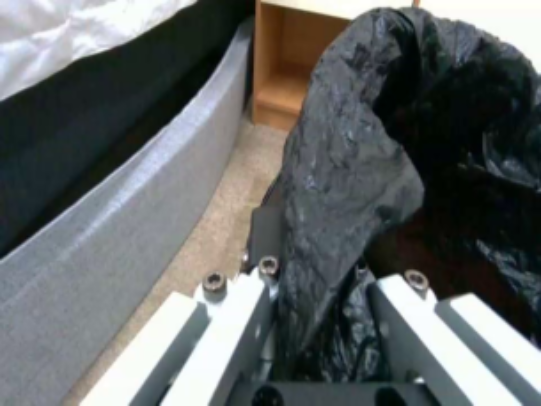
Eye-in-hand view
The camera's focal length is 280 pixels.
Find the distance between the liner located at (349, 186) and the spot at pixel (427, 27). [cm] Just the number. 9.8
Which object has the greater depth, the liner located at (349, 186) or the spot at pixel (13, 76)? spot at pixel (13, 76)
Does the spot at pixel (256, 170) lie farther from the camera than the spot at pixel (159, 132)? yep
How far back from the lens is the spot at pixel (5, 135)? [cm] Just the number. 28.1
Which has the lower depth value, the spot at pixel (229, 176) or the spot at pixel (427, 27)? spot at pixel (427, 27)
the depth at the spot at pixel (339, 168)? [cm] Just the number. 11.1
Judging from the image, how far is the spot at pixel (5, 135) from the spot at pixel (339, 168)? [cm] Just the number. 34.7
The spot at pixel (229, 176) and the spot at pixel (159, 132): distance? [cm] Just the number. 26.3
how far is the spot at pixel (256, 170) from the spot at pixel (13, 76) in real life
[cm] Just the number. 54.0
